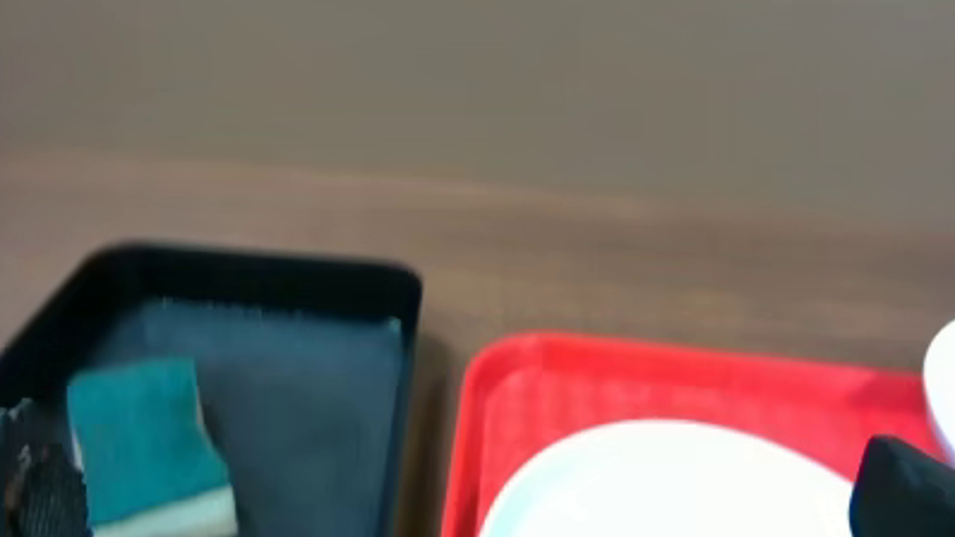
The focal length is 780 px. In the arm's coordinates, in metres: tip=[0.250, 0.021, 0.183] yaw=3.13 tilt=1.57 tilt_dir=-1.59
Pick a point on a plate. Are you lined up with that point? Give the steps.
Plate: at (665, 531)
Going straight down, the gripper lands: below the picture
Gap right in the picture ≈ 0.100 m
Gap up in the picture ≈ 0.163 m
Picture right, in the arm's axes = (cos(yaw), sin(yaw)) = (cos(3.13), sin(3.13)) = (-1.000, 0.012)
Picture up, in the arm's axes = (-sin(yaw), cos(yaw)) = (-0.012, -1.000)
Move = gap right × picture right + gap up × picture up = 0.100 × (-1.000, 0.012) + 0.163 × (-0.012, -1.000) = (-0.102, -0.162) m
Target = tip + move = (0.250, 0.021) + (-0.102, -0.162) = (0.148, -0.141) m
Distance to move = √((-0.102)² + (-0.162)²) = 0.191 m
Lined up (within 0.02 m)? 0.191 ≥ 0.02, so no
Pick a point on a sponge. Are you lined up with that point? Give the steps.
Sponge: at (147, 459)
Going straight down, the gripper lands: below the picture
Gap right in the picture ≈ -0.114 m
Gap up in the picture ≈ 0.161 m
Picture right, in the arm's axes = (cos(yaw), sin(yaw)) = (cos(3.13), sin(3.13)) = (-1.000, 0.012)
Picture up, in the arm's axes = (-sin(yaw), cos(yaw)) = (-0.012, -1.000)
Move = gap right × picture right + gap up × picture up = -0.114 × (-1.000, 0.012) + 0.161 × (-0.012, -1.000) = (0.112, -0.162) m
Target = tip + move = (0.250, 0.021) + (0.112, -0.162) = (0.362, -0.141) m
Distance to move = √(0.112² + (-0.162)²) = 0.197 m
Lined up (within 0.02 m)? 0.197 ≥ 0.02, so no
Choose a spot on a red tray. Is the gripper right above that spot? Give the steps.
Red tray: at (553, 384)
Going straight down, the gripper lands: below the picture
Gap right in the picture ≈ 0.061 m
Gap up in the picture ≈ 0.257 m
Picture right, in the arm's axes = (cos(yaw), sin(yaw)) = (cos(3.13), sin(3.13)) = (-1.000, 0.012)
Picture up, in the arm's axes = (-sin(yaw), cos(yaw)) = (-0.012, -1.000)
Move = gap right × picture right + gap up × picture up = 0.061 × (-1.000, 0.012) + 0.257 × (-0.012, -1.000) = (-0.064, -0.256) m
Target = tip + move = (0.250, 0.021) + (-0.064, -0.256) = (0.186, -0.235) m
Distance to move = √((-0.064)² + (-0.256)²) = 0.264 m
Lined up (within 0.02 m)? 0.264 ≥ 0.02, so no
